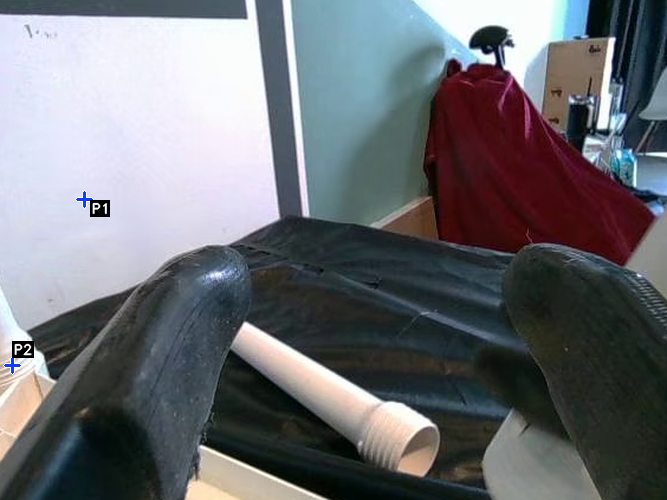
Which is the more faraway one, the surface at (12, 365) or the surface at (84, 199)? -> The surface at (84, 199).
